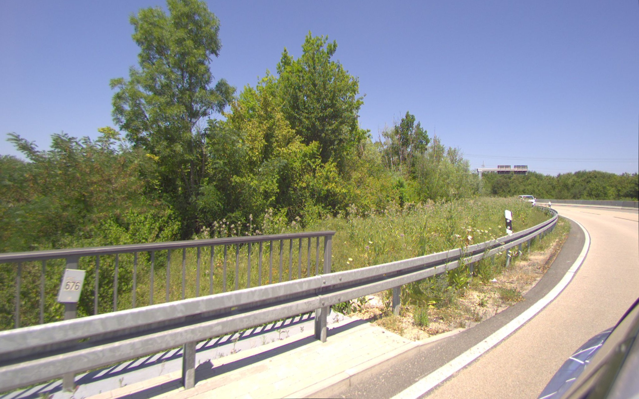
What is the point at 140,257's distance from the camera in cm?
826

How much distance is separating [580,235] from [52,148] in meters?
19.3

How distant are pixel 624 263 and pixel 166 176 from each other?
13933 millimetres

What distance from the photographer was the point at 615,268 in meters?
7.49

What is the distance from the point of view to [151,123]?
10.4 m

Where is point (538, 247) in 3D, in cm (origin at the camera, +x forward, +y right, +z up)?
(1051, 710, -159)

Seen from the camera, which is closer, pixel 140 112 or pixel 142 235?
pixel 142 235

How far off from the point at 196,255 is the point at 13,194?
14.8ft

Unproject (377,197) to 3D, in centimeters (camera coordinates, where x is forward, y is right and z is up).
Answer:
(2036, 384, -9)

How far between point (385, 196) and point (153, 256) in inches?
581

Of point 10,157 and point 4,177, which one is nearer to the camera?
point 4,177

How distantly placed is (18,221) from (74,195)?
300cm

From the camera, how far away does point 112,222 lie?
8.28 m

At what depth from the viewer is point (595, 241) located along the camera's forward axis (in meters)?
12.3

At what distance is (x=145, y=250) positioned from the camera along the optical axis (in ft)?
28.5

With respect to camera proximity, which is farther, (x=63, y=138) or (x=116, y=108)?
(x=116, y=108)

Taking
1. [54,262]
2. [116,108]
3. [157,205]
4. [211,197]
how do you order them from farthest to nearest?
[211,197]
[157,205]
[116,108]
[54,262]

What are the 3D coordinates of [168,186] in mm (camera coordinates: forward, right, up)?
(12548, -5566, 337)

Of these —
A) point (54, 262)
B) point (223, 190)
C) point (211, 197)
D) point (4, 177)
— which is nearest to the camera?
point (54, 262)

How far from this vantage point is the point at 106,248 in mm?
6642

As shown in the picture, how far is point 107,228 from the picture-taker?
8.03 m

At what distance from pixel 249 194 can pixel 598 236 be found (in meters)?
14.6

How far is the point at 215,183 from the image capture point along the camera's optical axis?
36.4 ft
